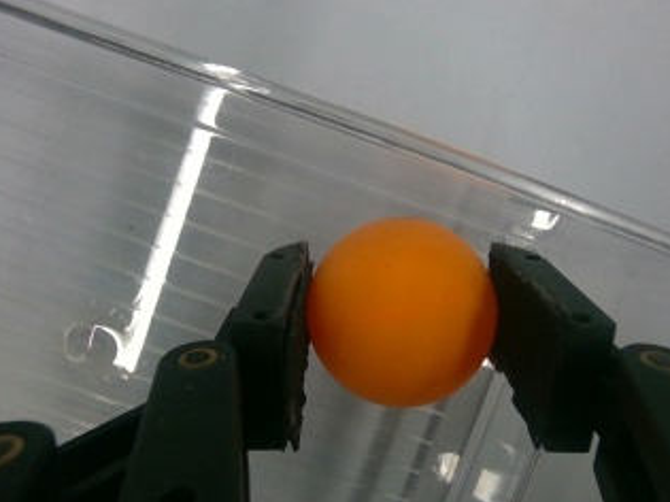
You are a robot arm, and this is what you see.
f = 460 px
camera depth of point [588, 428]:
71 millimeters.
point [317, 56] depth (from camera):
145 millimeters.
more distant of point [88, 318] / the orange ball seen at [400, 311]:
Point [88, 318].
range the orange ball seen at [400, 311] to point [88, 318]:
125 millimeters.
point [275, 447] depth from viewpoint:
74 millimeters.
sensor-to-point [179, 232] distance:
152 millimeters.
point [173, 388] or point [18, 171] farther away:
Point [18, 171].
